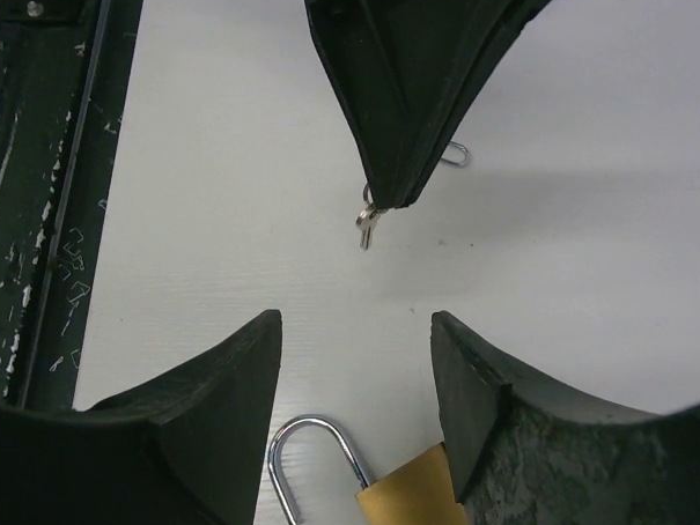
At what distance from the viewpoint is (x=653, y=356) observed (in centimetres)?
32.9

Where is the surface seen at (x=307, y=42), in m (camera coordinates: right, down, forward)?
(-0.041, -0.210, 0.432)

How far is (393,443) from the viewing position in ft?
0.992

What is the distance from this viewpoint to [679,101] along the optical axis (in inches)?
16.49

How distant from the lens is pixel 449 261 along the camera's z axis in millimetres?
352

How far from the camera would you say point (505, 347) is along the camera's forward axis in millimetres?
329

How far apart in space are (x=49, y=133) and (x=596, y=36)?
518 mm

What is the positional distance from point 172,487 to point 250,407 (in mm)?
45

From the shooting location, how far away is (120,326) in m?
0.327

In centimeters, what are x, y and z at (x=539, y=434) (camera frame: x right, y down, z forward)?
(2.7, 2.4, 6.3)

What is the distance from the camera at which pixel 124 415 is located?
0.215 ft

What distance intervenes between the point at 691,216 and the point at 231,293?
382 millimetres

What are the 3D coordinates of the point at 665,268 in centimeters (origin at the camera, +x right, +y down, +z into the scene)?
(25.3, 0.5, 35.5)

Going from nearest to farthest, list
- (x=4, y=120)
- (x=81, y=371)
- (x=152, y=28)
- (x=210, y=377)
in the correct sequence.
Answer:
(x=210, y=377) < (x=81, y=371) < (x=4, y=120) < (x=152, y=28)

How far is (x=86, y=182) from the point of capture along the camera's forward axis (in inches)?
15.02

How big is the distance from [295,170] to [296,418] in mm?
197

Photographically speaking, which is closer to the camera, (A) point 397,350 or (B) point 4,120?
(A) point 397,350

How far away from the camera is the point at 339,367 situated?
12.62 inches

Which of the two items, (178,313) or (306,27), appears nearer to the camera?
(178,313)

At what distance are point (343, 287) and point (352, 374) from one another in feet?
0.212

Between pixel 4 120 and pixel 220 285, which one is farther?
pixel 4 120

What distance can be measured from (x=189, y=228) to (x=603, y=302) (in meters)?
0.327

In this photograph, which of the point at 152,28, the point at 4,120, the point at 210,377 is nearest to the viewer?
the point at 210,377
